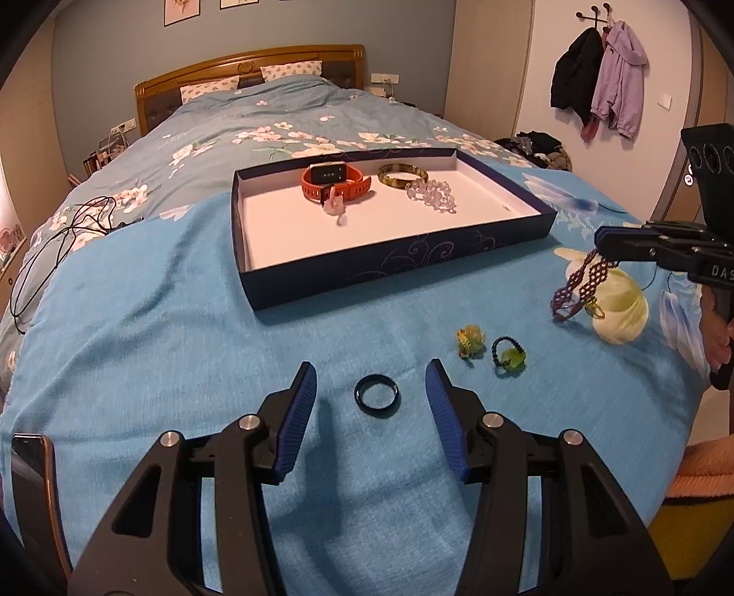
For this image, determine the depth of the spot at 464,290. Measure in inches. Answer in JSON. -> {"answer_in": 7.7}
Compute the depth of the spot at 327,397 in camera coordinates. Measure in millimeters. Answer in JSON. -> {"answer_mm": 134}
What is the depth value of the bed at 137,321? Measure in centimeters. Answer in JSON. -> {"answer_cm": 14.9}
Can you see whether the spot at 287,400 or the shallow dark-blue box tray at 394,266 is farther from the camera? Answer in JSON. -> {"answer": "shallow dark-blue box tray at 394,266"}
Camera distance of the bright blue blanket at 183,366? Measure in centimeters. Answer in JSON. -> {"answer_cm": 13.6}
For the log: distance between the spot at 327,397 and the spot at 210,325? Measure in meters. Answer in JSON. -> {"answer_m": 0.090}
